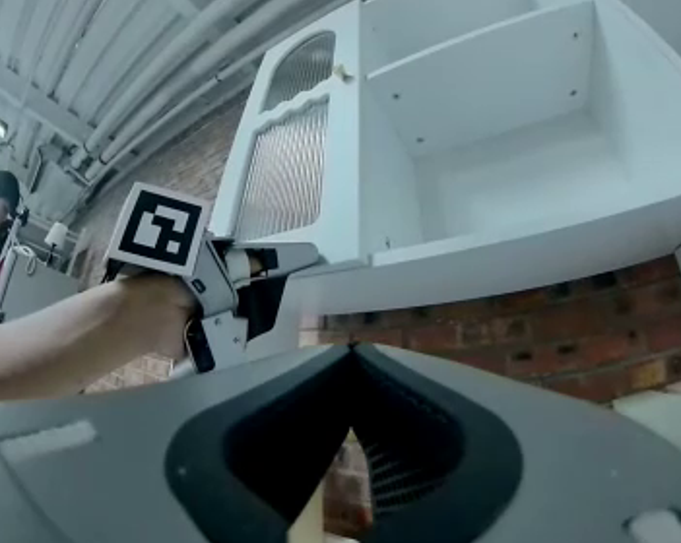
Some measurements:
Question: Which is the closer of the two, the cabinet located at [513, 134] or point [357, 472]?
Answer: The cabinet located at [513, 134]

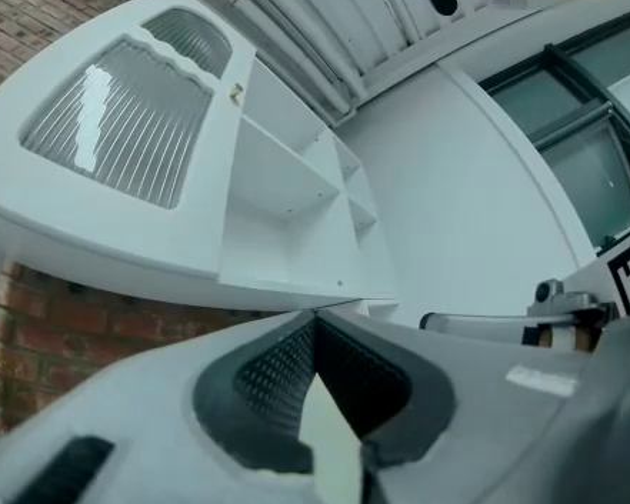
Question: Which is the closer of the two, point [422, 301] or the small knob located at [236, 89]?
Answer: The small knob located at [236, 89]

